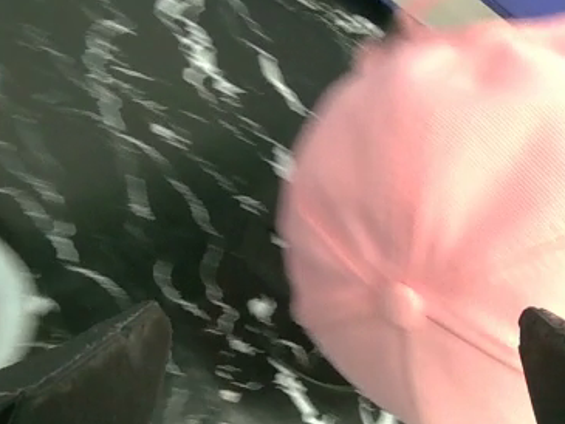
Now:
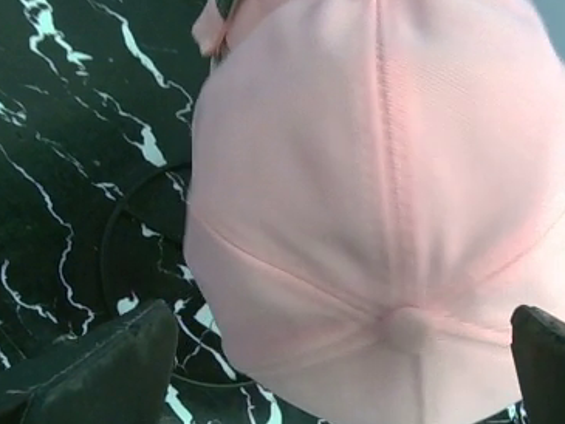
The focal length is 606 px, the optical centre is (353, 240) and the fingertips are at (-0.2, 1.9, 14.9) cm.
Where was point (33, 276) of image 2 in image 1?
[182, 275]
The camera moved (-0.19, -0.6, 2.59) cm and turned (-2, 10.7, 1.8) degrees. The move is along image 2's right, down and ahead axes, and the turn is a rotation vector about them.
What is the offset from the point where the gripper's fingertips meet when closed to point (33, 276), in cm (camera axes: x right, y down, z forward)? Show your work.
Same point in image 1: (182, 275)
Lens distortion: small, but there's too little parallax to triangulate reliably
Estimated depth ≈ 31.4 cm
Right of the camera ≈ -16.8 cm
Down from the camera ≈ 1.9 cm
From the fingertips = (right, down, depth) - fingertips = (-16.8, 1.9, 31.4) - (-0.2, 1.9, 14.9) = (-16.6, 0.0, 16.5) cm
Would the fingertips close on that exact spot? no
